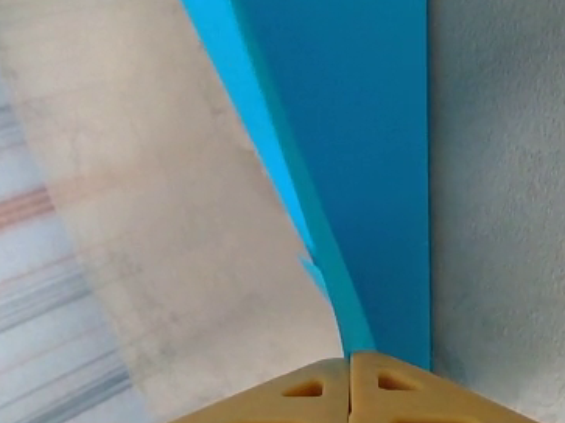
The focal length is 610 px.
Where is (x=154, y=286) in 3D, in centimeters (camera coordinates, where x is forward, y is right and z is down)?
(45.5, -9.0, 5.3)

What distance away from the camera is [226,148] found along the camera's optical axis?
0.861ft

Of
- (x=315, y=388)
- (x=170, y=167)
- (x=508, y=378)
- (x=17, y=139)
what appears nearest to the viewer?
(x=315, y=388)

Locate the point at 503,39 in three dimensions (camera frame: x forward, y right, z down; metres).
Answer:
(0.124, 0.047, -0.036)

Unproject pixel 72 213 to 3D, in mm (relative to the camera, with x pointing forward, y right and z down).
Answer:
(625, -203, 1)

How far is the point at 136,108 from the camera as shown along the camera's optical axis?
0.342m

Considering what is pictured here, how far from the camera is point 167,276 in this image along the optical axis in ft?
1.360

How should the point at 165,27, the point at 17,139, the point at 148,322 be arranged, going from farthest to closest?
the point at 17,139 → the point at 148,322 → the point at 165,27

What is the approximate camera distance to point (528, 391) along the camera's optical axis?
0.523 feet

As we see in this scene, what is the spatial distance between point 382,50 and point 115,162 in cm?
30.0

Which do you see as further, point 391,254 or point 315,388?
point 391,254

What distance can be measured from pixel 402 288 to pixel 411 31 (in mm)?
72

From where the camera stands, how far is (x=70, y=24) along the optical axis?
1.281 ft

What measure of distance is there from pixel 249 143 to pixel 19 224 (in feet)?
1.768

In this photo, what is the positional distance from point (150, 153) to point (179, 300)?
0.109 meters

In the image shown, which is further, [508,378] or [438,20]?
[508,378]

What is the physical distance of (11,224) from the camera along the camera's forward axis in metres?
0.703

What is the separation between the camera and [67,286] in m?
0.712

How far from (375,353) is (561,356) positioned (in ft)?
0.252

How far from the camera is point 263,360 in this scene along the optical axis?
0.319 metres

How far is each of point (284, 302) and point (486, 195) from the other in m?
0.141

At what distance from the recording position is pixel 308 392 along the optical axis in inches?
3.28

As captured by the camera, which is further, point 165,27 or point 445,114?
point 165,27
